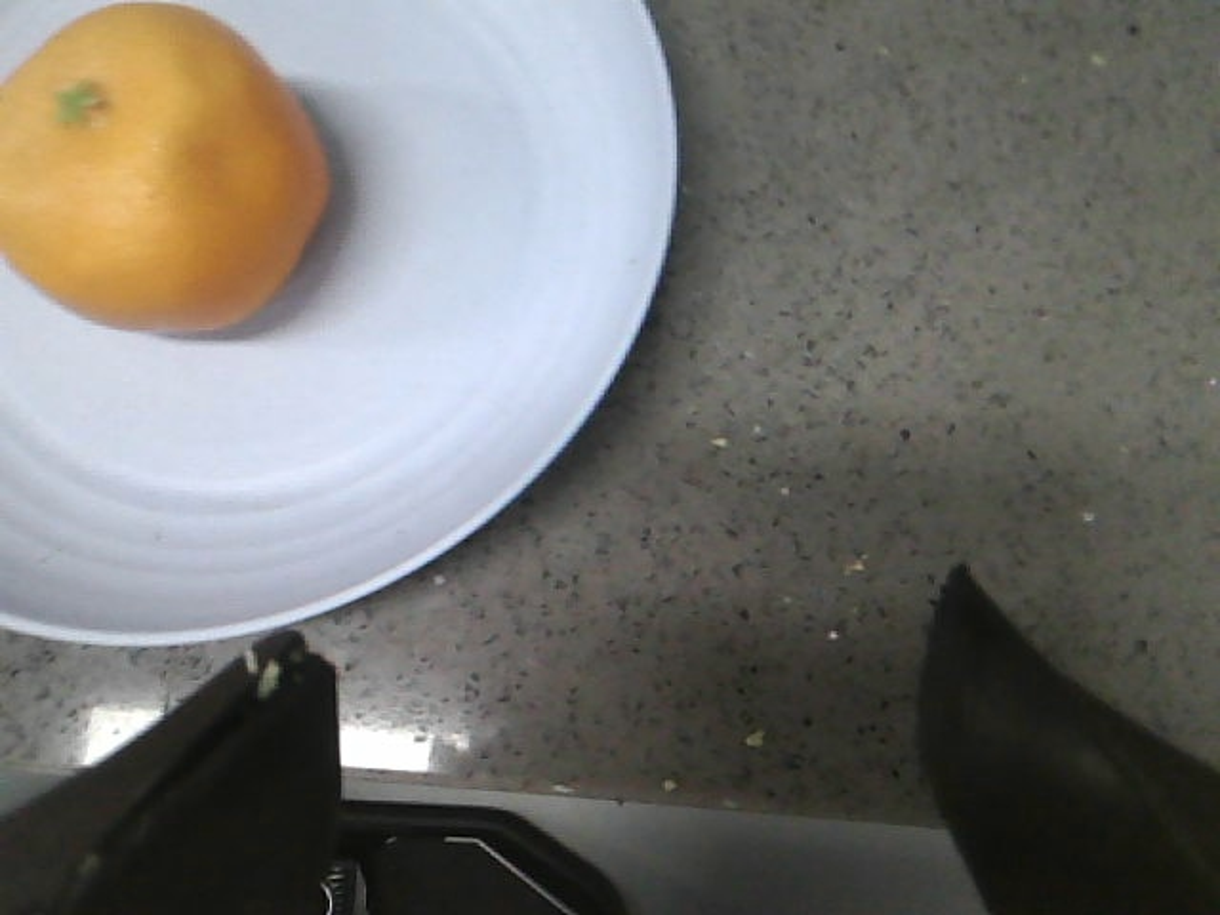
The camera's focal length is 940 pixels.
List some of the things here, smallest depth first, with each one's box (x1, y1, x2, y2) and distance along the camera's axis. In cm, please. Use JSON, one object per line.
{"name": "orange fruit", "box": [0, 2, 330, 330], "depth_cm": 19.3}
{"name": "white plate", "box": [0, 0, 677, 644], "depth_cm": 24.9}

